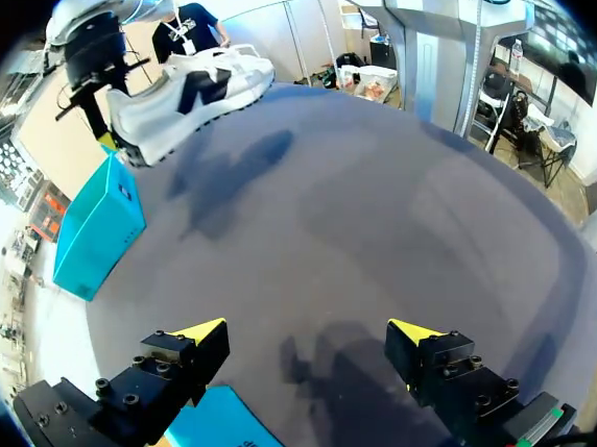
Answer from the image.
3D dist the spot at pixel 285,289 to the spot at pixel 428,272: 0.194 meters.
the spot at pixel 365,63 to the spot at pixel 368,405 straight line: 3.041 meters.
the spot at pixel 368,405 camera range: 0.178 meters.
